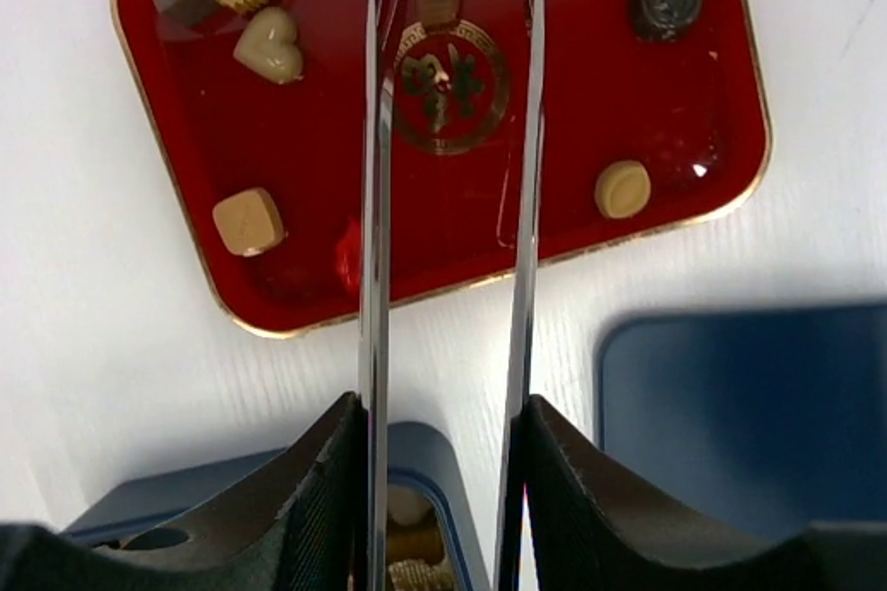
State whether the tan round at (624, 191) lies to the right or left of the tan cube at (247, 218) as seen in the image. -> right
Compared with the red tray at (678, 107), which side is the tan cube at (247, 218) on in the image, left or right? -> left
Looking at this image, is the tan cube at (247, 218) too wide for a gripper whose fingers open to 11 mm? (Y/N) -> Y
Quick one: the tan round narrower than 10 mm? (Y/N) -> N
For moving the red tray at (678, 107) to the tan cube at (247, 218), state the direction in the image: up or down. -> down
